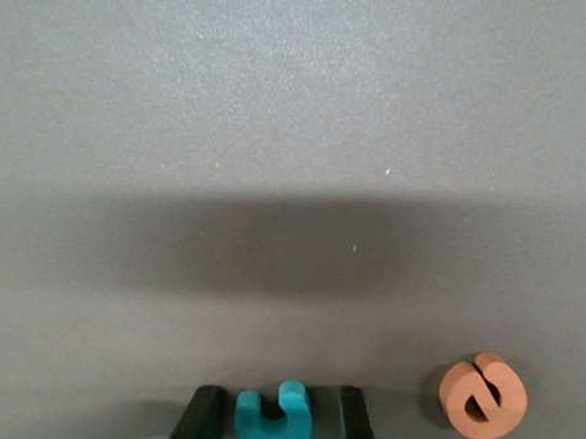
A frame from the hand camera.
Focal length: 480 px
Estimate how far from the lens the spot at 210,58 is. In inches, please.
5.5

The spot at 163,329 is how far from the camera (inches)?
5.9

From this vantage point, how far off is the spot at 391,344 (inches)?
5.9

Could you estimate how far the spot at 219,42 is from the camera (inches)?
5.4

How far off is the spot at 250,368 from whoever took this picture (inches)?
6.0

